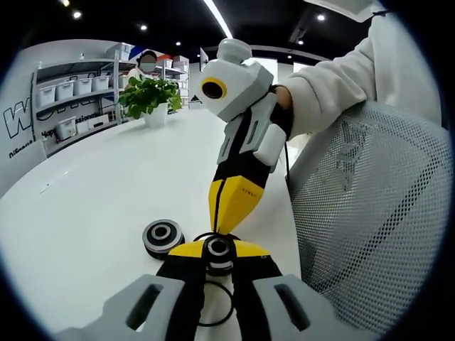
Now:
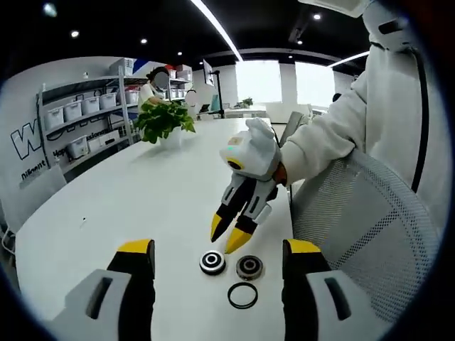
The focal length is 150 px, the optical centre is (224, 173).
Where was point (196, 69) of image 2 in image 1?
[193, 61]
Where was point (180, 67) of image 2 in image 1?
[177, 57]
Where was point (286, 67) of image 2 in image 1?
[284, 67]
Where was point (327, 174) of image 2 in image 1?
[332, 135]
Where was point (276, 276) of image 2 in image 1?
hidden
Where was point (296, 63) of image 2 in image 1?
[295, 64]
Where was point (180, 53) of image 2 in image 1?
[178, 43]
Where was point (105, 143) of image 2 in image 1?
[93, 126]
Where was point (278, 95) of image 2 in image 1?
hidden
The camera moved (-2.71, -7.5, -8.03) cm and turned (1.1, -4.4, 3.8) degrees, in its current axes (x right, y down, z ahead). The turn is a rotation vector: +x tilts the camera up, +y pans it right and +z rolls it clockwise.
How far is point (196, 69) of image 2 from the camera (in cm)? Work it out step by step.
In image 1: (193, 61)
Lens distortion: too large to triangulate
Depth ≈ 461.2 cm
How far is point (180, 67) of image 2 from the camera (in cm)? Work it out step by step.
In image 1: (177, 57)
Lens distortion: too large to triangulate
Depth ≈ 362.3 cm
